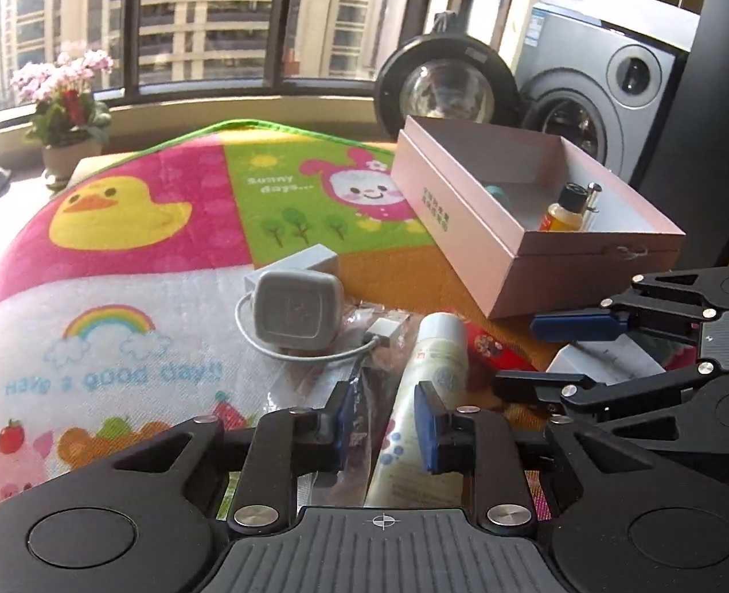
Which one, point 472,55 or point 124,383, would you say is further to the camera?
point 472,55

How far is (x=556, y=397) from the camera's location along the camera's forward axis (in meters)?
0.185

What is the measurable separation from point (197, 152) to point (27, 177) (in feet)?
5.374

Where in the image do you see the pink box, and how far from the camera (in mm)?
(529, 252), 246 mm

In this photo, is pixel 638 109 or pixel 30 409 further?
pixel 638 109

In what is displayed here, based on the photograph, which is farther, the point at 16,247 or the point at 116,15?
the point at 116,15

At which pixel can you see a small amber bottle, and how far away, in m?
(564, 209), 0.284 m

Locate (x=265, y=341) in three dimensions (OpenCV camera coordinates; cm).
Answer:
(-5.2, 2.4, 21.9)

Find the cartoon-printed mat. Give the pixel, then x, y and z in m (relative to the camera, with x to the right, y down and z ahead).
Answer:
(112, 275), at (-0.165, -0.013, 0.246)

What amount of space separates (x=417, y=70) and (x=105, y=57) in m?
1.191

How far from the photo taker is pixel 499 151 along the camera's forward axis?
42.4 cm

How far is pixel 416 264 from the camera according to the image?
312 millimetres

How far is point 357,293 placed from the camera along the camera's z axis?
0.278 meters

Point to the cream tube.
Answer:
(439,365)

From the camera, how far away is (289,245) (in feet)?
0.999

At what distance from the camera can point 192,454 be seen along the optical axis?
0.077 metres

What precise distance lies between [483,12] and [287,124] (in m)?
1.043

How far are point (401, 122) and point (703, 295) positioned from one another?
4.608 feet

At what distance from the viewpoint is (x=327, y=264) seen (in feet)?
0.881

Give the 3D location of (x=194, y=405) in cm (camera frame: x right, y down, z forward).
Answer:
(-8.3, 5.3, 19.3)

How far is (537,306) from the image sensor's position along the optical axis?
284 mm

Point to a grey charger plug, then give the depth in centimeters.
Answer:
(298, 312), 21.6 centimeters

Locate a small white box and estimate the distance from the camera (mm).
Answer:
[318,259], 265 mm
